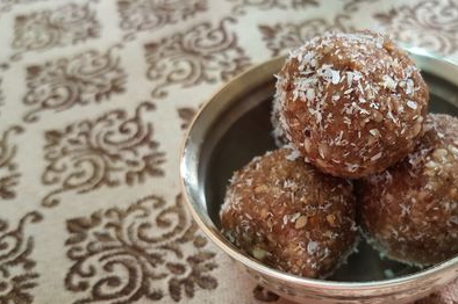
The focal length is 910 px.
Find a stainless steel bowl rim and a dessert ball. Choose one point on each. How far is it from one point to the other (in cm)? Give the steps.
Stainless steel bowl rim: pixel (388, 281), depth ≈ 24.2 cm
Dessert ball: pixel (351, 102), depth ≈ 25.0 cm
Gap across the image ≈ 4.9 cm
Depth gap = 25.0 - 24.2 = 0.8 cm
Distance = √(gap across the image² + depth gap²) = √(4.9² + 0.8²) = 5.0 cm
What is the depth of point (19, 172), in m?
0.348
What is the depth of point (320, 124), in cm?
25.2
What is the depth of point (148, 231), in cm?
31.6
